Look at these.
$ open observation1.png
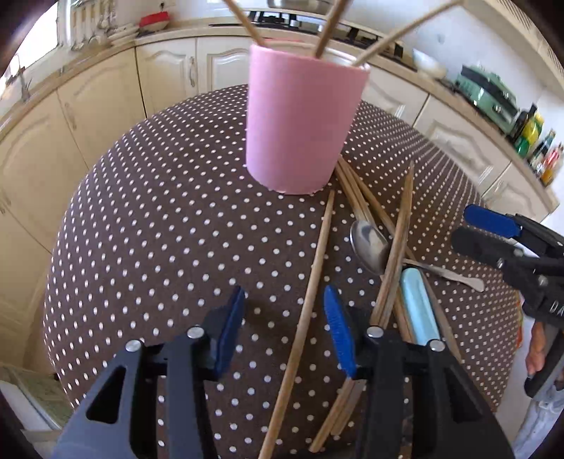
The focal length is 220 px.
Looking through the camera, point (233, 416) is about 8.5 cm away.
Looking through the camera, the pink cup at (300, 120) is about 12.1 cm away.
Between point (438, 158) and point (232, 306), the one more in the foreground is point (232, 306).
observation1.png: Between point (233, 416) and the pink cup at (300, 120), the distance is 17.8 cm.
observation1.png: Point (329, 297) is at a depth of 11.3 cm.
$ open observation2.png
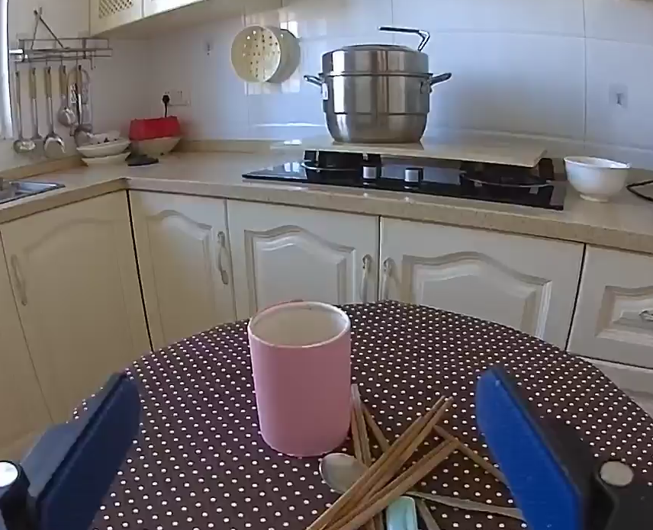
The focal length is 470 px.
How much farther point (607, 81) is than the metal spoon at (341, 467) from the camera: 72.9 cm.
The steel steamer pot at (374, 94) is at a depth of 106.3 cm.
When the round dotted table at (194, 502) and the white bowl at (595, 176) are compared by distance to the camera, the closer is the round dotted table.
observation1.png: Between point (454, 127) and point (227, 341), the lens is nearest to point (227, 341).
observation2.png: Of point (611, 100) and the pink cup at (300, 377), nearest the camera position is the pink cup at (300, 377).
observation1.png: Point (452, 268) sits 16.2 cm from the camera.
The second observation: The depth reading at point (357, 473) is 32.7 cm.
